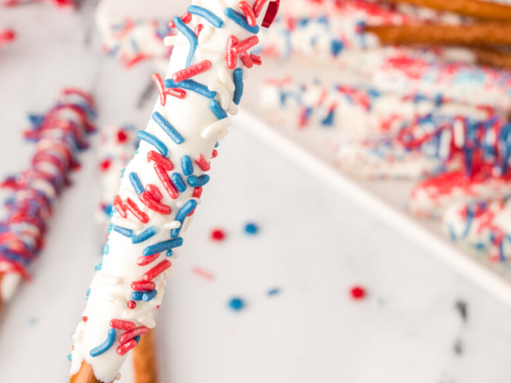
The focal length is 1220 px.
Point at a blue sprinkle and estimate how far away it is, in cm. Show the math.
Position in the image: (191, 87)
Opposite edges: (165, 80), (215, 93)
Apparent span = sqrt((215 - 165)^2 + (93 - 80)^2) = 52 px
True span: about 1.2 cm
Depth = focal length * true span / apparent span = 1220 * 1.2 / 52 = 28.2 cm
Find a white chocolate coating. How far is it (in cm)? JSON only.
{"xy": [187, 128], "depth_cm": 29.2}
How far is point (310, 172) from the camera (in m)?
0.43
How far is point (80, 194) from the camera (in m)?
0.44
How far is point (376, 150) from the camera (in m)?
0.42
